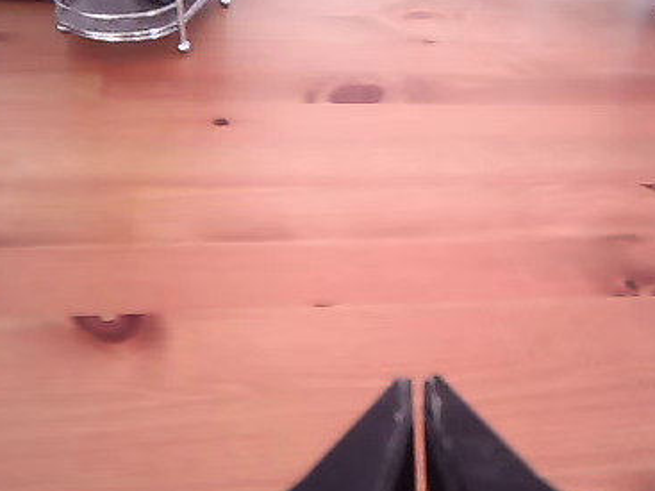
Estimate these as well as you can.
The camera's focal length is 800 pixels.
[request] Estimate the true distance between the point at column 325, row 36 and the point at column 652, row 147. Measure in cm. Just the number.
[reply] 24.3
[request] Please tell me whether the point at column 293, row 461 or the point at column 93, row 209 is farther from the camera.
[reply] point at column 93, row 209
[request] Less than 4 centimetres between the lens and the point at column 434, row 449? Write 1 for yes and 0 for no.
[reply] 0
